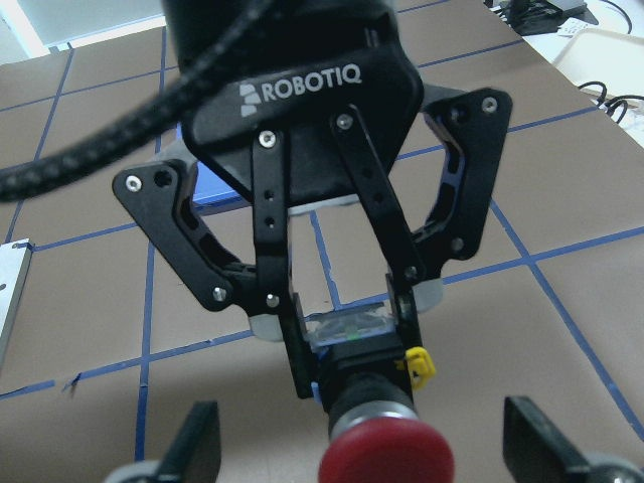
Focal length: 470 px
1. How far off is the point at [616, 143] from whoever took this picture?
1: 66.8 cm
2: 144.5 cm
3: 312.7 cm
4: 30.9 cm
1
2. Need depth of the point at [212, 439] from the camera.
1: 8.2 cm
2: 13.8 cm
2
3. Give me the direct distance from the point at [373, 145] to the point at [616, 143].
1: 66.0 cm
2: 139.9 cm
1
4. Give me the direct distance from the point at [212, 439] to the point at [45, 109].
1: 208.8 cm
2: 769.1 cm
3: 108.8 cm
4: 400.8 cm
3
